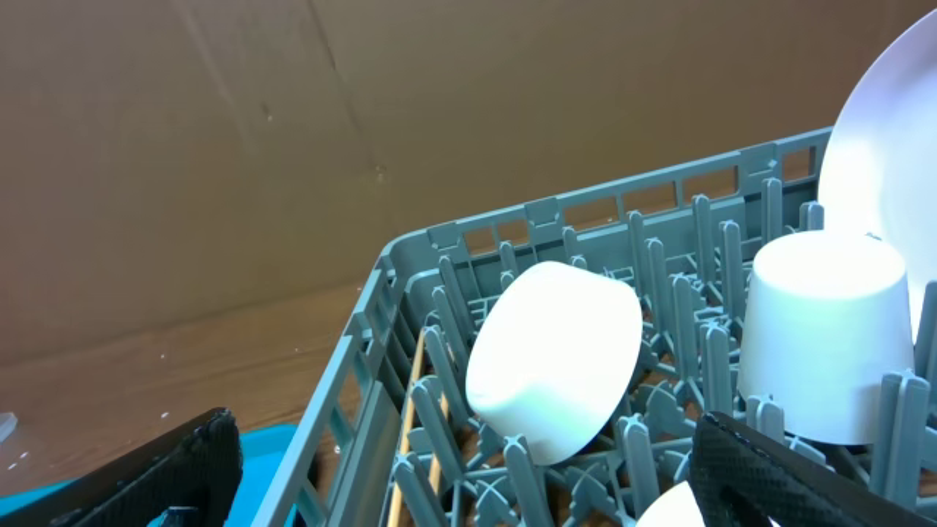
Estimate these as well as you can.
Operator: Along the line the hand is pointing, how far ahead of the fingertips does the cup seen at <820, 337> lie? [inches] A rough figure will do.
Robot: 4 inches
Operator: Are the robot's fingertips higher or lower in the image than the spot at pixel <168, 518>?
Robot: Higher
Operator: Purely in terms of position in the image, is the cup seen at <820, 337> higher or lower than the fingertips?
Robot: Higher
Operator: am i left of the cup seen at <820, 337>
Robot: Yes
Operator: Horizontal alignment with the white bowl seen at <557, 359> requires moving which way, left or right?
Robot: Right
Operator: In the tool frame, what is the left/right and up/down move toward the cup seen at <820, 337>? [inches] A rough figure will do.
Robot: 6 inches to the right and 2 inches down
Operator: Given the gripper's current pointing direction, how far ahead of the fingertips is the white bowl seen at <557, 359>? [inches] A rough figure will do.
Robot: 5 inches
